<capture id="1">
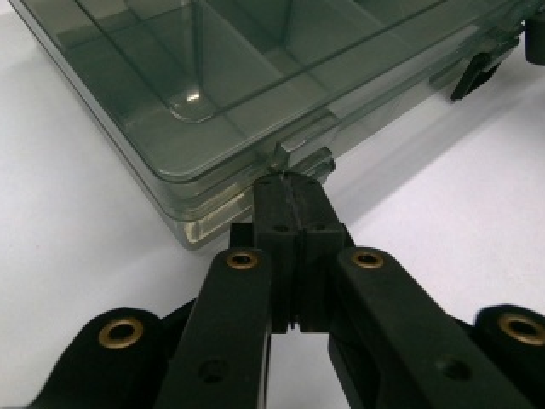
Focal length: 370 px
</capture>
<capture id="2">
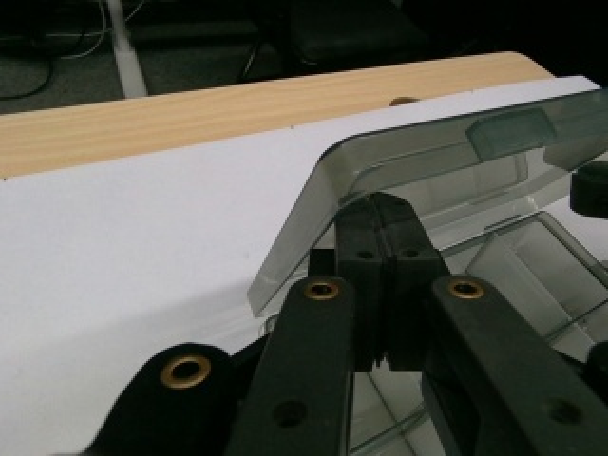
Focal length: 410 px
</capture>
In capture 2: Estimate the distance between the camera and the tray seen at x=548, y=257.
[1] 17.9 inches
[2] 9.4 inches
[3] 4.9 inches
[2] 9.4 inches
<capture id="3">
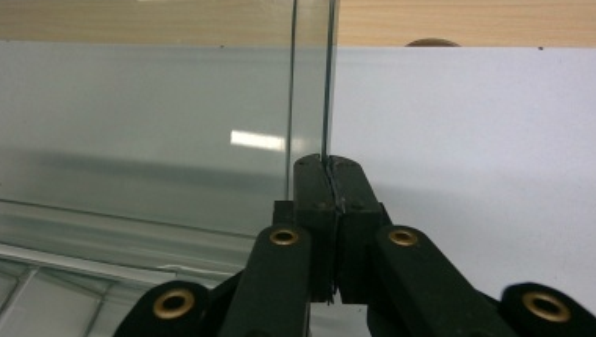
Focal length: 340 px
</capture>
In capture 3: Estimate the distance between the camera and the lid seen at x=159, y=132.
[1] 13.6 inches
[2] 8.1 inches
[2] 8.1 inches
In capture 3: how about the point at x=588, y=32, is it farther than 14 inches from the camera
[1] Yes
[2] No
[2] No
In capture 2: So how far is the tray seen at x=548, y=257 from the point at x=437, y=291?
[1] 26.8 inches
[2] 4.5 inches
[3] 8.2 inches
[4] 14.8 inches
[3] 8.2 inches
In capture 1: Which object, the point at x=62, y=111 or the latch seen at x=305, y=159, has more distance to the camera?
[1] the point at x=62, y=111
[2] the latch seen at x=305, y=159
[1] the point at x=62, y=111
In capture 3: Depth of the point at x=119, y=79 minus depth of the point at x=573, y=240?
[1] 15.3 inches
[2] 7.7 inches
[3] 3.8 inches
[3] 3.8 inches
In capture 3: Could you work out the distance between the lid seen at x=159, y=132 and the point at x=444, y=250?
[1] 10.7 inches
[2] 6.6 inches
[2] 6.6 inches
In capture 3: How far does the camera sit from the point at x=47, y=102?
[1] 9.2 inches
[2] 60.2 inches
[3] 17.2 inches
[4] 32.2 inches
[1] 9.2 inches
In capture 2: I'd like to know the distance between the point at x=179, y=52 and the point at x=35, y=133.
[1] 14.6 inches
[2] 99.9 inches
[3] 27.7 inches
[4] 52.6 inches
[4] 52.6 inches
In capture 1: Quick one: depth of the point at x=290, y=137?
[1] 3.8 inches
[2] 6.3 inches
[1] 3.8 inches
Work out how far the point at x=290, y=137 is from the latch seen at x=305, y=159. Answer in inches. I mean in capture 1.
0.3 inches.
